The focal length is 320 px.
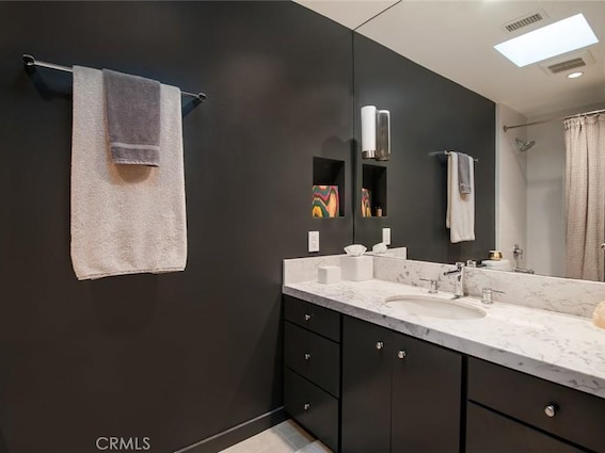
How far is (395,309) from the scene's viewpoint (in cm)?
135

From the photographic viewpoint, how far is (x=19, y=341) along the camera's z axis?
1.24m

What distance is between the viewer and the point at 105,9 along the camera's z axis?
1.37m

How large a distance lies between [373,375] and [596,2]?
5.47 ft

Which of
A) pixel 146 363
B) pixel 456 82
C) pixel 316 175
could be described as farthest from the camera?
pixel 316 175

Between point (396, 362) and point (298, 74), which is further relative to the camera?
point (298, 74)

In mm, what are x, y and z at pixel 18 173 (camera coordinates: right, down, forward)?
(-1042, -196, 1224)

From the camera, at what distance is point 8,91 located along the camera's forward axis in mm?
1202

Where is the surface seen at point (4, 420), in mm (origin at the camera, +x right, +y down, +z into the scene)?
(-1084, 709, 1216)

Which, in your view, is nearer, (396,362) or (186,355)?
(396,362)

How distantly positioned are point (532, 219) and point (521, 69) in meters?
0.67

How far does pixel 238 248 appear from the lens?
173 centimetres

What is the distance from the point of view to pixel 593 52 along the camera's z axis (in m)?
1.19

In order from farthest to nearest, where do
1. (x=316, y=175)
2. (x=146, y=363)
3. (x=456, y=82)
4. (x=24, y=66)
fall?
1. (x=316, y=175)
2. (x=456, y=82)
3. (x=146, y=363)
4. (x=24, y=66)

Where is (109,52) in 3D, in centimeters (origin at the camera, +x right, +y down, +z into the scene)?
(-81, -73, 138)

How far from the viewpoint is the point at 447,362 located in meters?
1.05

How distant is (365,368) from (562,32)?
1.59 meters

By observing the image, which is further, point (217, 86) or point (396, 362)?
point (217, 86)

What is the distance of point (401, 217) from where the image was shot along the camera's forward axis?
207 centimetres

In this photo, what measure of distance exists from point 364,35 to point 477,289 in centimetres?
178

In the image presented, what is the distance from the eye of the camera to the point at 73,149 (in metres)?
1.25

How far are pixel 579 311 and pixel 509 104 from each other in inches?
36.4

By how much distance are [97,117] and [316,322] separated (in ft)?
4.28
